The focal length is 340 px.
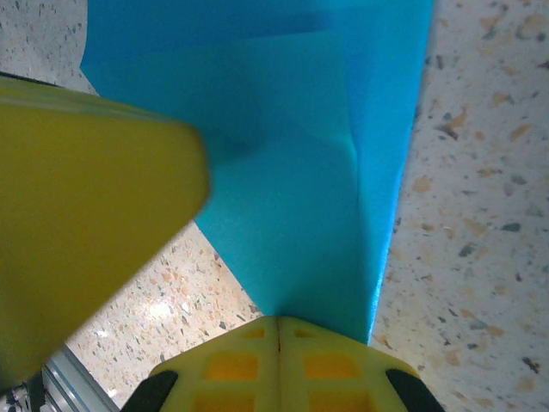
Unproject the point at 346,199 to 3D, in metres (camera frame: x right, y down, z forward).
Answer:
(0.015, -0.001, 0.071)

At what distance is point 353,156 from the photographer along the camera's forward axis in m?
0.07

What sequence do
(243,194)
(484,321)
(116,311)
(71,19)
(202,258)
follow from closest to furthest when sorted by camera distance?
(484,321)
(243,194)
(202,258)
(71,19)
(116,311)

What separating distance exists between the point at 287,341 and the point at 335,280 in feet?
0.06

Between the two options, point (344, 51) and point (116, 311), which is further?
point (116, 311)

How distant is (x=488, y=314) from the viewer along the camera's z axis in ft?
0.20

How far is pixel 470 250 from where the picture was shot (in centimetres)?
6.1

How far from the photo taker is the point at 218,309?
11.0 centimetres

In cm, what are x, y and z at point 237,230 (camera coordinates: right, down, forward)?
(-1.0, 0.7, 9.3)

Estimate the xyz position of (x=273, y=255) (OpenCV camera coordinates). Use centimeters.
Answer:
(0.0, 1.3, 8.7)

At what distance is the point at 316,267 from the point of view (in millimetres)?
80

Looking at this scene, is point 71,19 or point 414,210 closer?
point 414,210

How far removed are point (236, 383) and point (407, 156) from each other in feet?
0.17

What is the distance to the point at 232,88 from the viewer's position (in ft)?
0.27

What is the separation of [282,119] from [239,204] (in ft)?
0.09

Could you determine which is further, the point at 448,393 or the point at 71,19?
the point at 71,19

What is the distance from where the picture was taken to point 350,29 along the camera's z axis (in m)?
0.06

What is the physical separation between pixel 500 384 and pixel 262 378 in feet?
0.15

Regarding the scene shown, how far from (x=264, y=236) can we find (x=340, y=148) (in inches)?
1.24

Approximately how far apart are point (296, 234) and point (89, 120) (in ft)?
0.17

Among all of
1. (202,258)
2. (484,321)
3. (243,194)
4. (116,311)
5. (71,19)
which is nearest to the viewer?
(484,321)

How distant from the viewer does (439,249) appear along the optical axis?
6.4 centimetres

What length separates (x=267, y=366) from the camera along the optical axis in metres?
0.07
